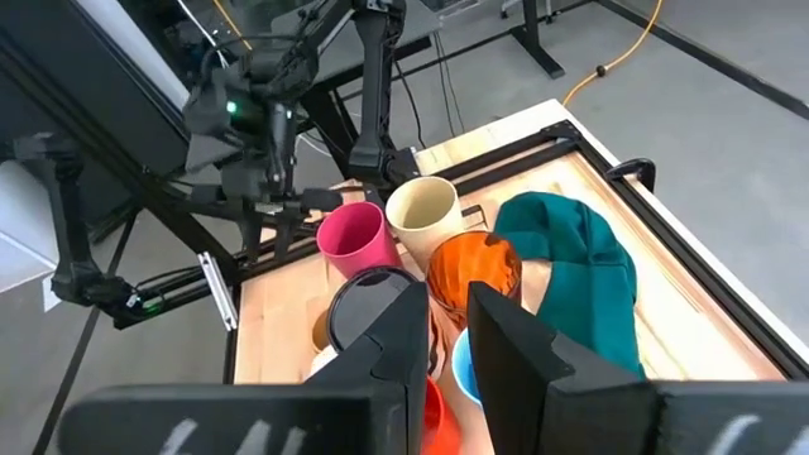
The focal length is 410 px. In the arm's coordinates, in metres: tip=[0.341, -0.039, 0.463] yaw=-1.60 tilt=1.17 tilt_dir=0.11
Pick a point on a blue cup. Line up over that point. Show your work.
Blue cup: pixel (462, 370)
Spot straight below the gripper: below the picture
Offset right in the picture: about -0.039 m
Offset up in the picture: about 0.089 m
Picture right, in the arm's axes = (cos(yaw), sin(yaw)) = (cos(-1.60), sin(-1.60)) = (-0.029, -1.000)
Picture up, in the arm's axes = (-sin(yaw), cos(yaw)) = (1.000, -0.029)
Move = offset right * picture right + offset up * picture up = -0.039 * (-0.029, -1.000) + 0.089 * (1.000, -0.029) = (0.090, 0.036) m
Goal = tip + move = (0.341, -0.039) + (0.090, 0.036) = (0.431, -0.003) m
Length of the move = sqrt(0.090^2 + 0.036^2) = 0.097 m
Lined up before moving (within 0.02 m)? 0.097 >= 0.02, so no
